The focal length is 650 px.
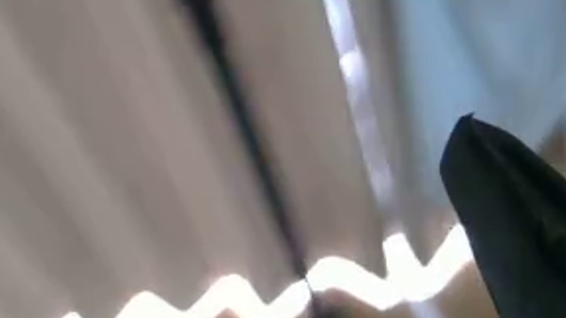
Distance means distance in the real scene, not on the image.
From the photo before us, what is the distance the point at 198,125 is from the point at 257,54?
0.14 meters

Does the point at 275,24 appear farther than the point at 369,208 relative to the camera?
No

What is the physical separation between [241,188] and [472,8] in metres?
0.47

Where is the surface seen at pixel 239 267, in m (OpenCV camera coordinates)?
(-0.079, 0.193, 1.149)

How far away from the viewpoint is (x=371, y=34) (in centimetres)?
83.8

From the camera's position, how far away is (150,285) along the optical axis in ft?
3.81

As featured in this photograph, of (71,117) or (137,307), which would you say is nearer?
(71,117)

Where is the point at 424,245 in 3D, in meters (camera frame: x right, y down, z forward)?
(0.234, 0.148, 1.153)

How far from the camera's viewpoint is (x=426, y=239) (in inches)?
45.09

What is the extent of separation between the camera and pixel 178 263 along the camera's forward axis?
1.13 m

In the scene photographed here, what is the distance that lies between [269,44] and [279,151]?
0.20m

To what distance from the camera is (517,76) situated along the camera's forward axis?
65.2 cm

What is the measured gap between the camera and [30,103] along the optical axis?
84.5cm

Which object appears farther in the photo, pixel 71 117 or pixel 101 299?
pixel 101 299

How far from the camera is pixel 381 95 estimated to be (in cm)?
90.7

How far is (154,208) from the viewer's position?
1024mm

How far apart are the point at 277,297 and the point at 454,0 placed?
2.380ft

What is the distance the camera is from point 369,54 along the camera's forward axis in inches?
33.73

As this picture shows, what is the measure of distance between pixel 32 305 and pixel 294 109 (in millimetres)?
656

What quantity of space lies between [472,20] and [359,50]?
21.7cm

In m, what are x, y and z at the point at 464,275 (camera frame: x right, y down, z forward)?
(0.310, 0.205, 1.200)
